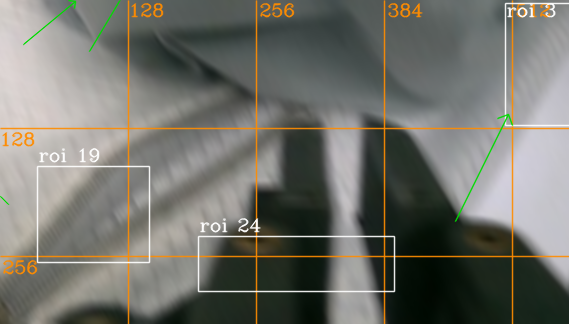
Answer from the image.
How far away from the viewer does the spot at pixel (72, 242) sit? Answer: 14.1 cm
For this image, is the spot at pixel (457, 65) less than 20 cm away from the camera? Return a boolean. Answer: True
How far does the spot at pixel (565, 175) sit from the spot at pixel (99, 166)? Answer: 15.3 cm
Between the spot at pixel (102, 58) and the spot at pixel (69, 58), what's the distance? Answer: 1.1 cm
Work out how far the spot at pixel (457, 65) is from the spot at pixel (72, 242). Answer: 12.5 cm
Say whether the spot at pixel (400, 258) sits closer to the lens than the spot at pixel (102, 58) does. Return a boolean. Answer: True
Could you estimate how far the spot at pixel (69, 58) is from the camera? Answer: 17.4 cm
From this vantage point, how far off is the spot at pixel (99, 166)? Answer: 15.3 cm
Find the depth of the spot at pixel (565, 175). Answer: 16.9 cm
